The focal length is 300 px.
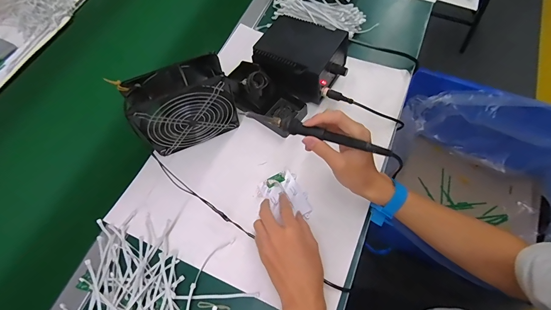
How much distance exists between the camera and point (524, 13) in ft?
4.036

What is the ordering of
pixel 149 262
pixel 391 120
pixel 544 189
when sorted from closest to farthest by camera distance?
1. pixel 149 262
2. pixel 391 120
3. pixel 544 189

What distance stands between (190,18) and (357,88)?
2.461 ft

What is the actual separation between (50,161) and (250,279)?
0.813m

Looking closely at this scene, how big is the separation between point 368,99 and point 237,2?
698 mm

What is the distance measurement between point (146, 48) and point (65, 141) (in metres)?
0.413

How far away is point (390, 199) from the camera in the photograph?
0.413 metres

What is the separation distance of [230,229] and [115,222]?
18.3 centimetres

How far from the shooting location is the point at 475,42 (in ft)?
4.432

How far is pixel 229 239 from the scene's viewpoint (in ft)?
1.508

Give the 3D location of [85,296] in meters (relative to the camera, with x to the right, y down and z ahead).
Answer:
(-0.277, 0.207, 0.433)

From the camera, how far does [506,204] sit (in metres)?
0.865

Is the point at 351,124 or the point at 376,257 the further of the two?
the point at 376,257

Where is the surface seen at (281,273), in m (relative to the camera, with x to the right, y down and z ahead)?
(0.007, 0.150, 0.375)

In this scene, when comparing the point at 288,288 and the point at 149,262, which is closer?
the point at 288,288

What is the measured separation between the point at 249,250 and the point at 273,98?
26.7 cm

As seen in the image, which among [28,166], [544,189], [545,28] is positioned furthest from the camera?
[545,28]

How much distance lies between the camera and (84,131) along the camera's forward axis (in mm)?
961

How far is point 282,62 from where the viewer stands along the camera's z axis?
51.3 cm

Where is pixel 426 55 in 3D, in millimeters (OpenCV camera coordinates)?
(741, -489, 1451)

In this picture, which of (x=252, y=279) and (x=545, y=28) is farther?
(x=545, y=28)

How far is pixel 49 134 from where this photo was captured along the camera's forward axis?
2.897 ft

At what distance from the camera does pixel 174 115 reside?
442 mm
